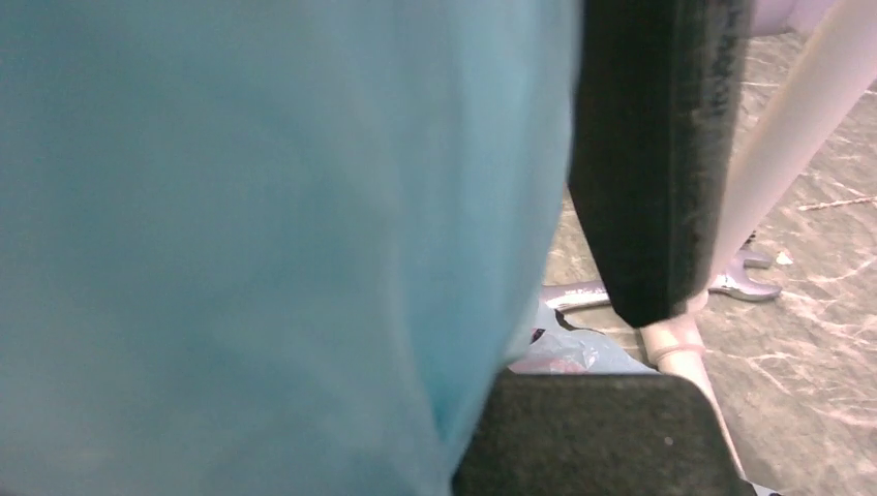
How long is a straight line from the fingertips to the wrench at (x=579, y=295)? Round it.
21 centimeters
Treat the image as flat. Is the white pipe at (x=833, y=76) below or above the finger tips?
above
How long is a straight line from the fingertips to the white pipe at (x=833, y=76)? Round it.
16 centimeters
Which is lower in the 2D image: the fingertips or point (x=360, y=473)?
point (x=360, y=473)
